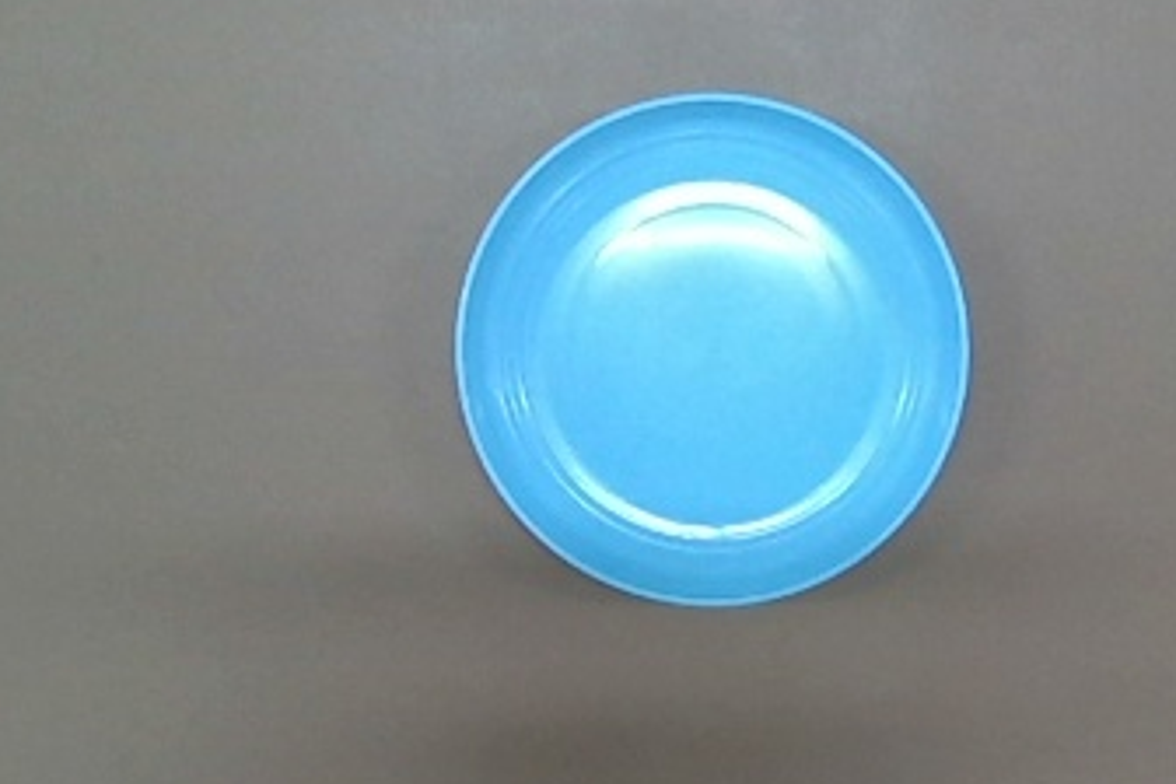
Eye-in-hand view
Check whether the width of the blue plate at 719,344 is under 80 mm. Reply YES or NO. NO
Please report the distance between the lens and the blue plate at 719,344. About 21.4 in
